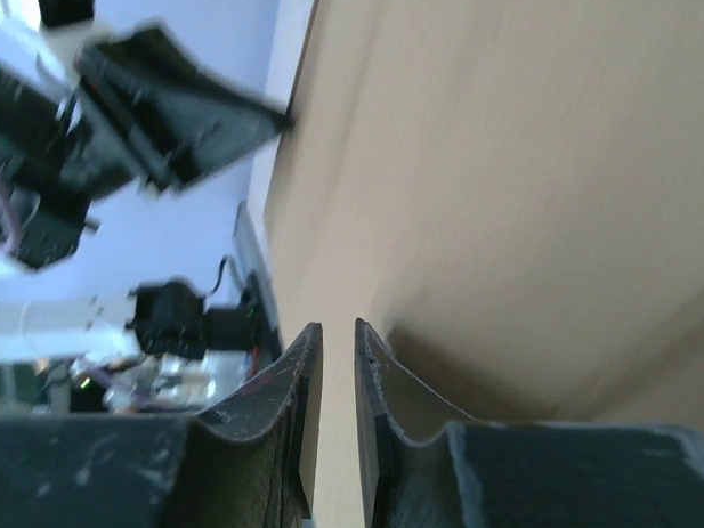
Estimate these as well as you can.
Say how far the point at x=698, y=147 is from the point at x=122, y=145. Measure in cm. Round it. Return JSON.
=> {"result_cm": 30}
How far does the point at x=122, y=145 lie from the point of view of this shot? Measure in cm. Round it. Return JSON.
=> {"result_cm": 28}
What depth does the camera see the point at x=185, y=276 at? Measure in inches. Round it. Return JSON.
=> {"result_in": 34}
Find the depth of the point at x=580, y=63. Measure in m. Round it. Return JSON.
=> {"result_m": 0.09}
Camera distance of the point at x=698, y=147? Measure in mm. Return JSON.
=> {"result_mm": 65}
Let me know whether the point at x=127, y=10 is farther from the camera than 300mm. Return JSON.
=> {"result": true}
